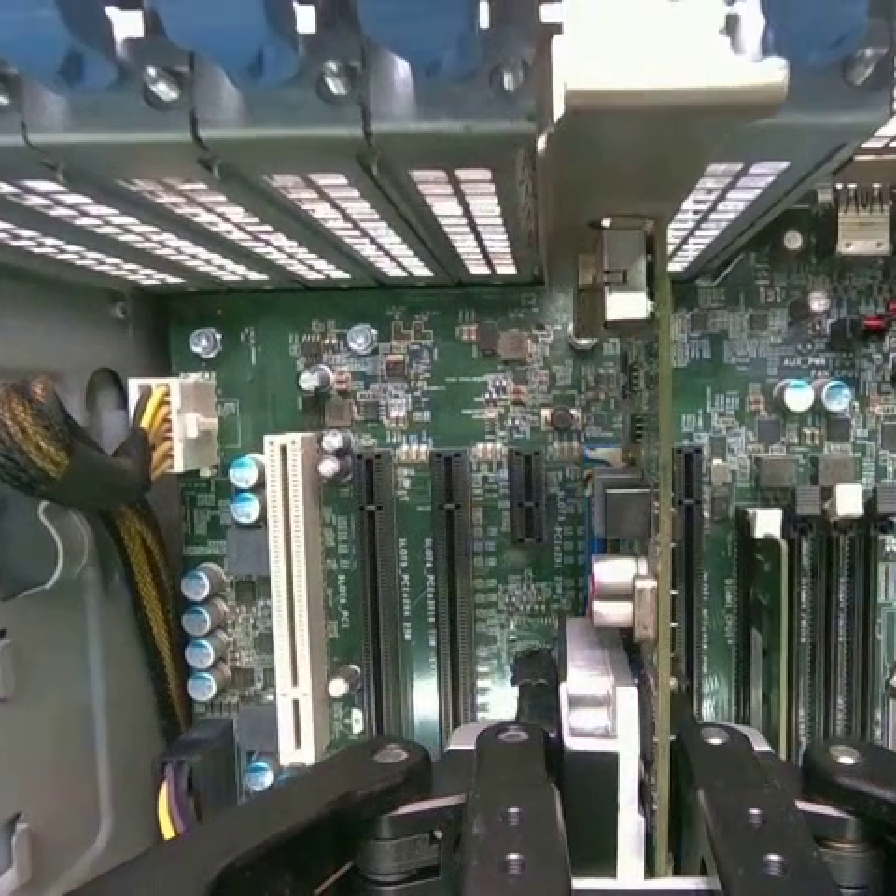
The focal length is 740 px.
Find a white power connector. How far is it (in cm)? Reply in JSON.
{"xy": [191, 392], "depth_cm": 18.3}
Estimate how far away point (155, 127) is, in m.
0.086
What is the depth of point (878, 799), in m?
0.094
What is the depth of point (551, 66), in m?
0.085
